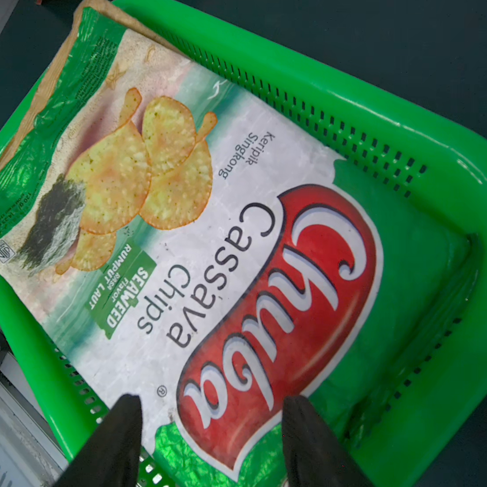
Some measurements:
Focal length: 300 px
Input: If the camera pans right, will the basket at [421, 155] drift toward the middle of the frame?
[a] no
[b] yes
Output: [b]
Input: After a pan to centre the basket at [421, 155] that stops halfway, on which side of centre does the basket at [421, 155] remain, left or right?
[a] left
[b] right
Output: [b]
